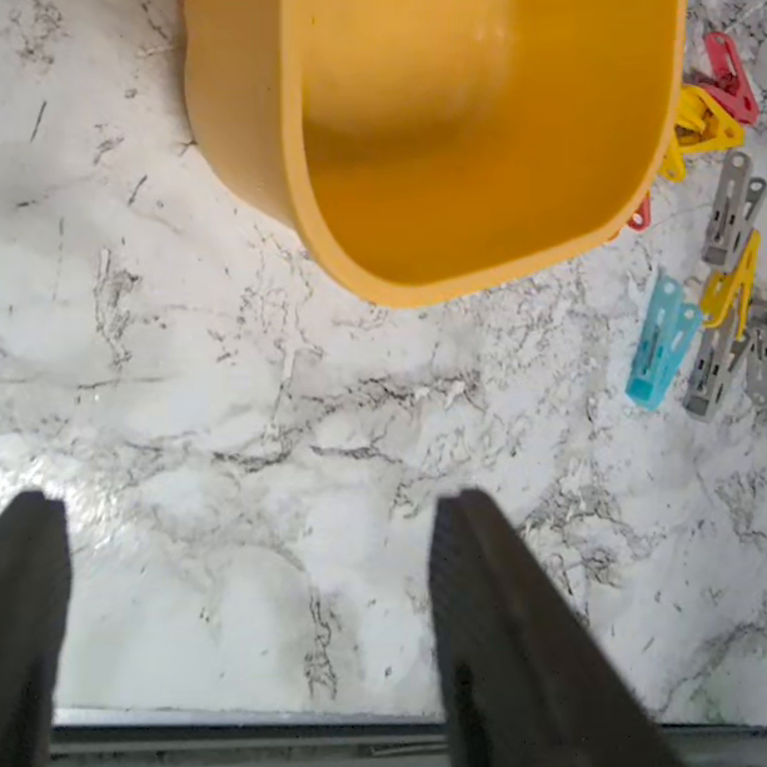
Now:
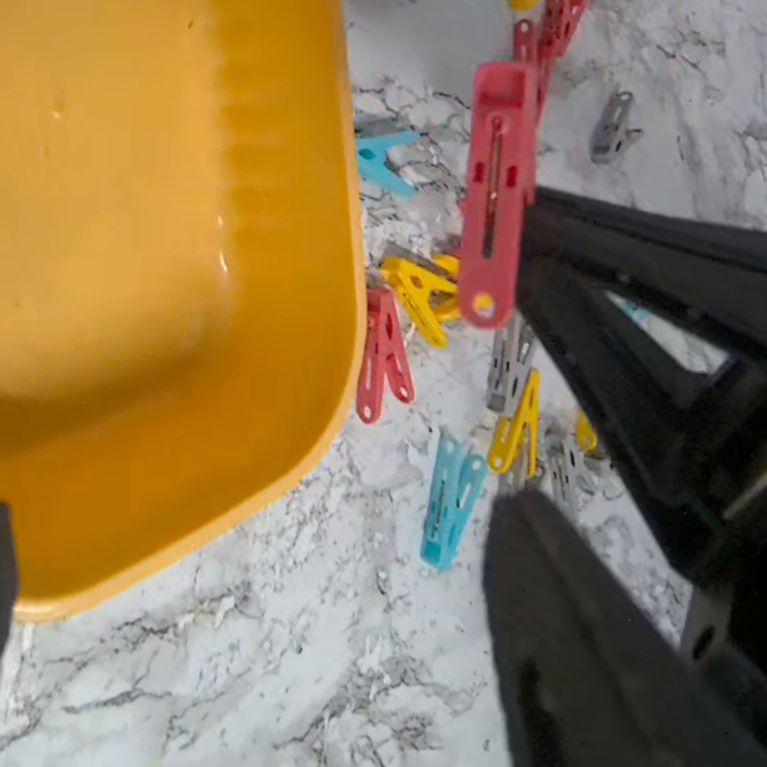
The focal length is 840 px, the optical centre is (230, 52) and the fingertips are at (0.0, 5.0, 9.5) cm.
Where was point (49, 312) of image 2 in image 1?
[340, 38]
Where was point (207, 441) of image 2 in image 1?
[477, 203]
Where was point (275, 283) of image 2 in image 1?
[561, 54]
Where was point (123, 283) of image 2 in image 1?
[404, 29]
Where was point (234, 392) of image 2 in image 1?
[504, 163]
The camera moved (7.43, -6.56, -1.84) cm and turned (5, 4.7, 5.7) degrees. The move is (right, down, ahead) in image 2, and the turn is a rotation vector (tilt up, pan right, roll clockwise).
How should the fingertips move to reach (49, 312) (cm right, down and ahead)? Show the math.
In image 1: (340, 38)
Lens distortion: small
Corrected for the turn = (340, 38) rotated by (-5, -4.7, -5.7) degrees = (272, 104)
Parallax in x = 272 - 49 = 223 px
Pixels from centre = 272 - 230 = 42 px
Depth = (focal length × move right - pixels from centre × move ahead) / parallax = (840 × 7.43 - 42 × (-1.84)) / 223 = (6241.2 - (-77.28)) / 223 = 6318.48 / 223 = 28.3 cm
Right of the camera ≈ -6.1 cm
Down from the camera ≈ 8.2 cm
Offset = (right, down, depth) - fingertips = (-6.1, 8.2, 28.3) - (0.0, 5.0, 9.5) = (-6.1, 3.2, 18.8) cm
Between the fingers? no
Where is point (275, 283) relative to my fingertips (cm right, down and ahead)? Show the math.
In image 1: (561, 54)
Lens distortion: small
Corrected for the turn = (561, 54) rotated by (-5, -4.7, -5.7) degrees = (487, 98)
Parallax in x = 487 - 275 = 212 px
Pixels from centre = 487 - 230 = 257 px
Depth = (focal length × move right - pixels from centre × move ahead) / parallax = (840 × 7.43 - 257 × (-1.84)) / 212 = (6241.2 - (-472.88)) / 212 = 6714.08 / 212 = 31.7 cm
Right of the camera ≈ 1.7 cm
Down from the camera ≈ 8.1 cm
Offset = (right, down, depth) - fingertips = (1.7, 8.1, 31.7) - (0.0, 5.0, 9.5) = (1.7, 3.1, 22.2) cm
Between the fingers? no
